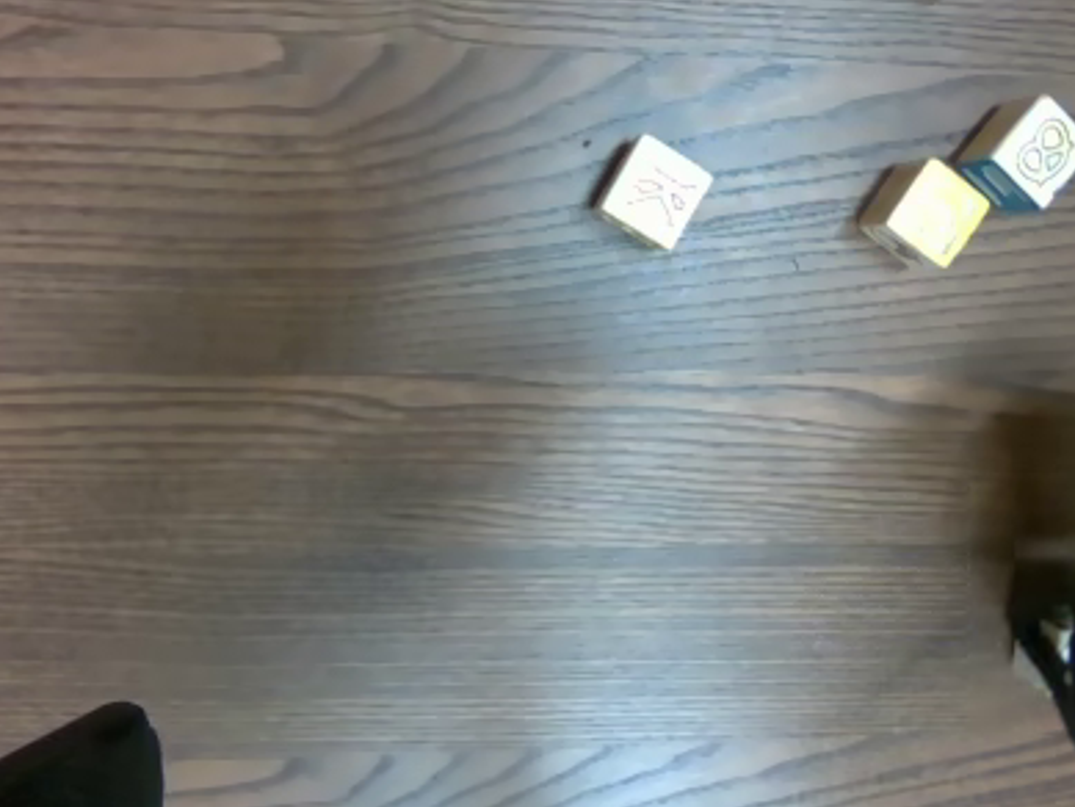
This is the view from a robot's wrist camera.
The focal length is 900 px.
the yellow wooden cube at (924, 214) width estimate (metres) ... 0.037
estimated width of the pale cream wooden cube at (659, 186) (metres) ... 0.030
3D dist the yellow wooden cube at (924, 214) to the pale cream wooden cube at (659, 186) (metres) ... 0.099
